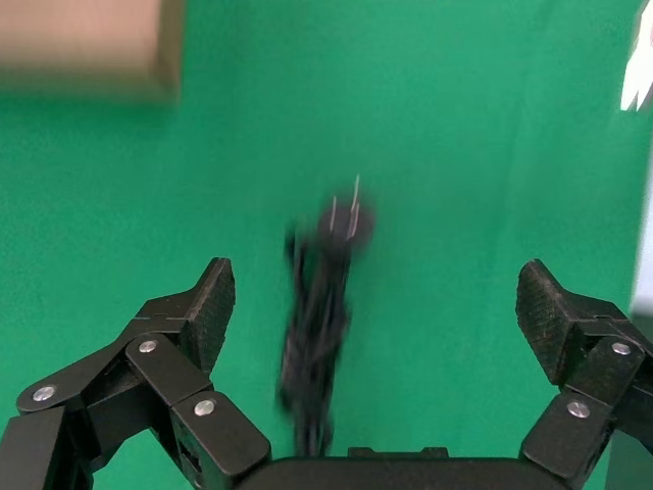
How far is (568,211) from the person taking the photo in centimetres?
31.5

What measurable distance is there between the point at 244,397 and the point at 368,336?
93mm

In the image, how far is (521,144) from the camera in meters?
0.31

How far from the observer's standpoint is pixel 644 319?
316mm

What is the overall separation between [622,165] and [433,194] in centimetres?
14.7

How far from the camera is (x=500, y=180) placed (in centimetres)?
31.3

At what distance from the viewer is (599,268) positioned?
0.32 m

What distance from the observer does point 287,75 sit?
1.023 ft

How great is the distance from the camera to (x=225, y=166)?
1.006 feet

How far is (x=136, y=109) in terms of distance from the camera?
0.30 meters

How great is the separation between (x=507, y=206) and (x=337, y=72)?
0.504 ft

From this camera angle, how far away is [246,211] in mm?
306

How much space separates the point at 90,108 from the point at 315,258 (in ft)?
0.59

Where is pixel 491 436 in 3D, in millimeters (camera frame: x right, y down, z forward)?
(117, 136, 308)

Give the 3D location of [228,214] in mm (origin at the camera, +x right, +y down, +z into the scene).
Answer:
(-66, -20, 305)

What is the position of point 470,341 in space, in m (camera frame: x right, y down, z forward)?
(0.102, 0.068, 0.309)

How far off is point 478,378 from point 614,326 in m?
0.21

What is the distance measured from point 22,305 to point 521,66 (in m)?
0.38
